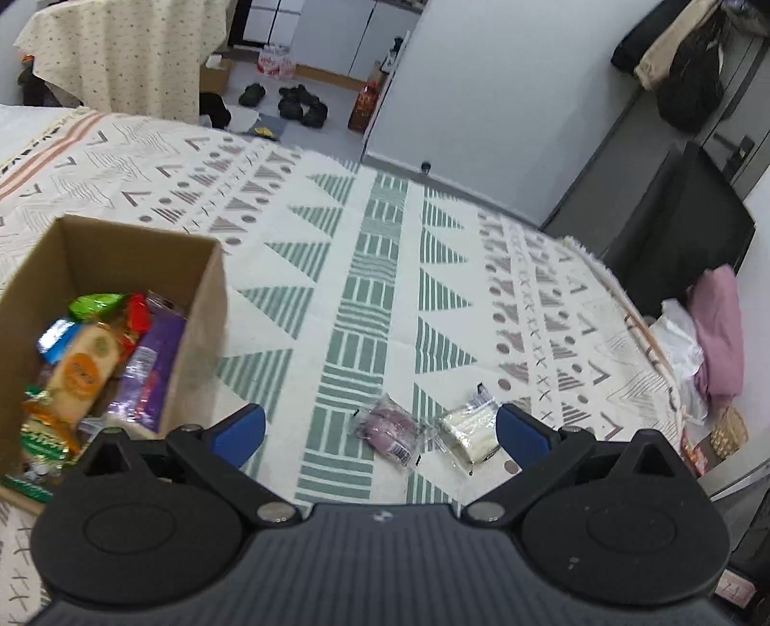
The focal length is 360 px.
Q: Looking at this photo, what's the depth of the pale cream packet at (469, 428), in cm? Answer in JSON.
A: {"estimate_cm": 28.4}
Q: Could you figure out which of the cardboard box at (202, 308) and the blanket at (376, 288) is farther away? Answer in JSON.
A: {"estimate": "blanket"}
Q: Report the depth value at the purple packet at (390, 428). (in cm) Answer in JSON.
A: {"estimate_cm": 25.9}
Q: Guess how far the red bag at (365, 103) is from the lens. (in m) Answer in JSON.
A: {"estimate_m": 1.523}
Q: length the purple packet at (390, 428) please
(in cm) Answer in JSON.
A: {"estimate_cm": 5.6}
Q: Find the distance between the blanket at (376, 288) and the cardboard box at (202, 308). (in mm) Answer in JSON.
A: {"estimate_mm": 218}
